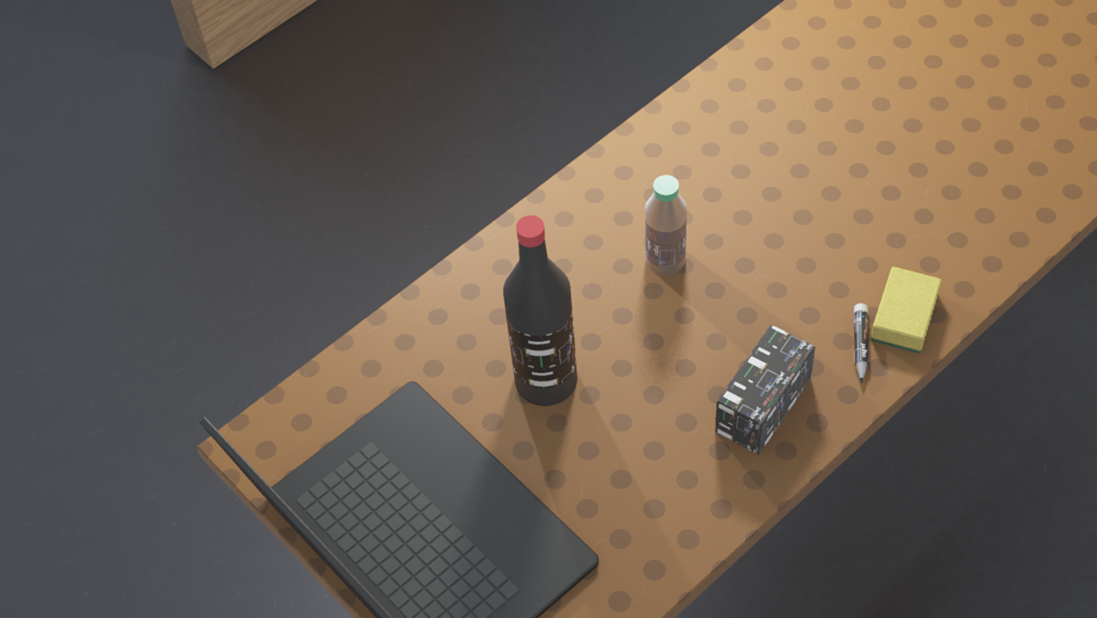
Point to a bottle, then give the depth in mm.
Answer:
(540, 321), 1821 mm

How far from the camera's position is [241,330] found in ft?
9.614

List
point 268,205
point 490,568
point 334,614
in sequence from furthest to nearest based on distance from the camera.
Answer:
point 268,205 > point 334,614 > point 490,568

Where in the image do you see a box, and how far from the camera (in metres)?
(764, 389), 1.882 metres

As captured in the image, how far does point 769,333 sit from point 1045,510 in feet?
3.091

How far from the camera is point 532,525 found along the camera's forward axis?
73.37 inches

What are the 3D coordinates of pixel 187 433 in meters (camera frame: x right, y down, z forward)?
(-0.617, 0.212, 2.813)

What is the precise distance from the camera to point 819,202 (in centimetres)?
212.2

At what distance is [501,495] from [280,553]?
89.1cm

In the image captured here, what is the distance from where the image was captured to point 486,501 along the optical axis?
1.884 m

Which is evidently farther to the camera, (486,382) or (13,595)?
(13,595)

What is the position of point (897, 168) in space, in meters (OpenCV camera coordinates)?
(0.456, -0.184, 2.147)

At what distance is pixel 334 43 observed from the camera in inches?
130.97

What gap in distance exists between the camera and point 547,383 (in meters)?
1.927

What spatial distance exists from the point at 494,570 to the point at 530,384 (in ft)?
0.753

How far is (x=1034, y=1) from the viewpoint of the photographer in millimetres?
2306

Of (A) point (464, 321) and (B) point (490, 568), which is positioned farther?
(A) point (464, 321)

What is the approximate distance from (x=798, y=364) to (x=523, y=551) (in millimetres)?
383

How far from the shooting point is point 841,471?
270.1 cm
